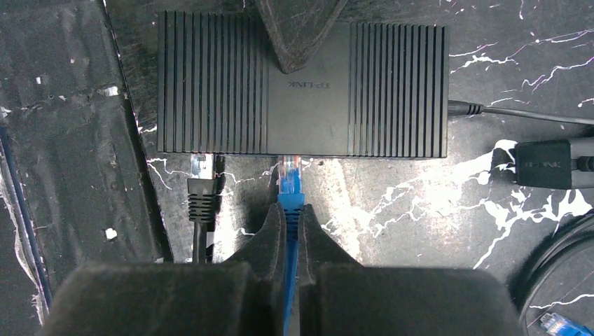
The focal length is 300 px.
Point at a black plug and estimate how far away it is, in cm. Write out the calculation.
Location: (553, 162)
Edges: (554, 140), (556, 188)
Size in pixels = sqrt((556 - 554)**2 + (188 - 140)**2) = 48 px
True size ~ 2.5 cm
Distance from the camera = focal length * true size / size in pixels = 300 * 2.5 / 48 = 15.6 cm
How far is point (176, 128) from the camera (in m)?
0.141
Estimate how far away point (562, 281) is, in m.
0.186
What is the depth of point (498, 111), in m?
0.178
